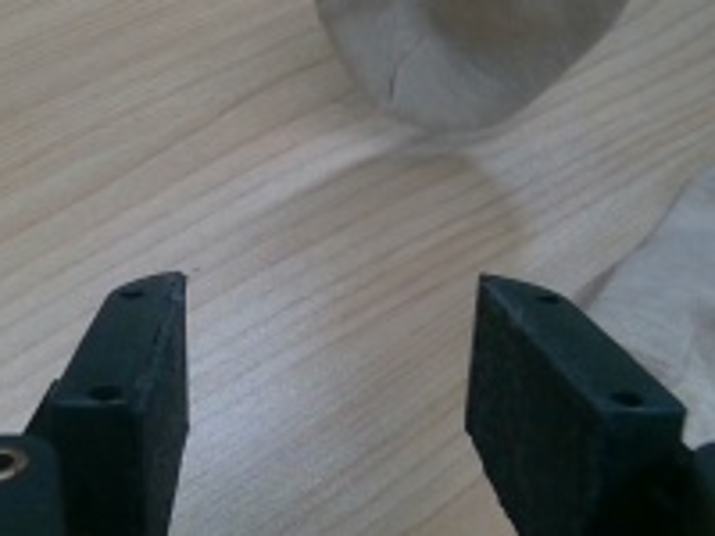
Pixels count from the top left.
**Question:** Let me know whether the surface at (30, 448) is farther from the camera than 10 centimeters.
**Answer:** no

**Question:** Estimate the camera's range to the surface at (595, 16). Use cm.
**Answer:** Judging by eye, the surface at (595, 16) is 17.9 centimeters from the camera.

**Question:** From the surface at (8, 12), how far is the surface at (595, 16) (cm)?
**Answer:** Going straight from the surface at (8, 12) to the surface at (595, 16) covers 16.6 centimeters.

